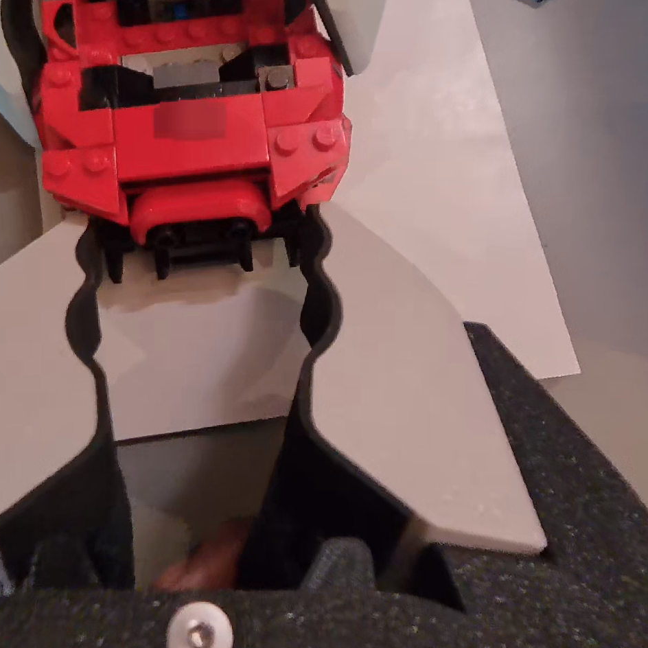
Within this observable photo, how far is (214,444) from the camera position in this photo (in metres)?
0.142

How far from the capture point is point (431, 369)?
89 millimetres

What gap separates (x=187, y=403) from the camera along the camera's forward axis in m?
0.140

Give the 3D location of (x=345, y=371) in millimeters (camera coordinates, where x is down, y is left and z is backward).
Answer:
(7, -2, -86)

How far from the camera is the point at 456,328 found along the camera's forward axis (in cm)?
9.7

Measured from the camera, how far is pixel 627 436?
0.520ft

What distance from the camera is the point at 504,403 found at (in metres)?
0.086

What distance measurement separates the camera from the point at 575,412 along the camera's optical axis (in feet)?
0.516

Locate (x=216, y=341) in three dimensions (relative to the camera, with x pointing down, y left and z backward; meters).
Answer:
(0.004, 0.029, -0.143)

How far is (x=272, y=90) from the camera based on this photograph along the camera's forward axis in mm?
120

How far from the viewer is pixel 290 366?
0.145m

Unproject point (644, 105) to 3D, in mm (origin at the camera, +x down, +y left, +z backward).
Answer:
(-61, -85, -167)
